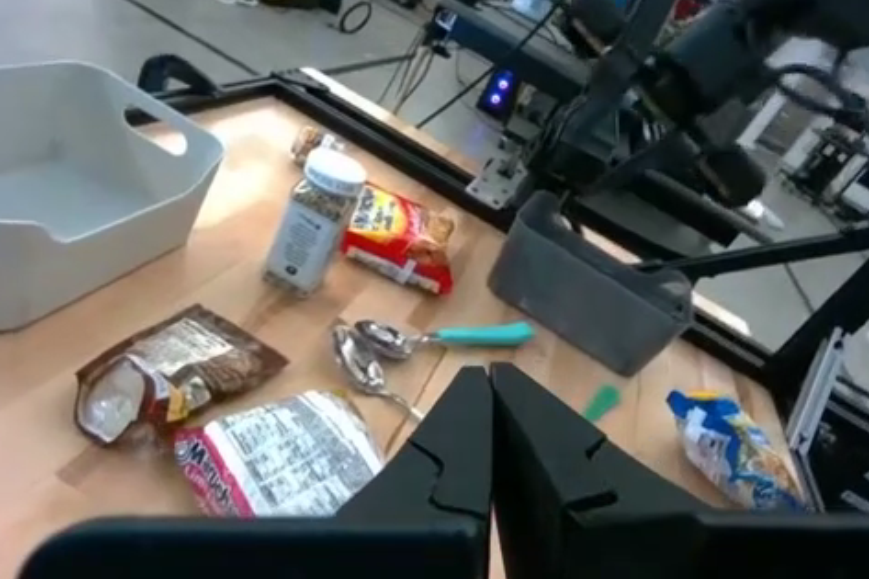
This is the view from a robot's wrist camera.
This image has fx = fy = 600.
The brown packet near column 190, row 361 is on the left or the right of the end effector? Tell me briefly.
I'm going with left.

Estimate the distance from the fingertips to the smooth white plastic bin near column 13, row 197. Tell me briefly.
roughly 43.1 centimetres

would 10 centimetres of forward travel leave the gripper short of the brown packet near column 190, row 361
Reply YES or NO.
YES

